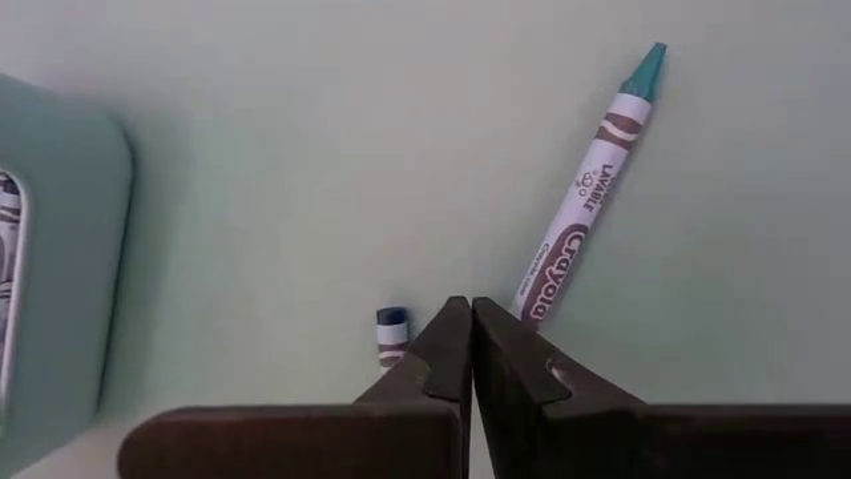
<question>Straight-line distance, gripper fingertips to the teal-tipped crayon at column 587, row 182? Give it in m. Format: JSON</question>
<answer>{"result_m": 0.043}</answer>
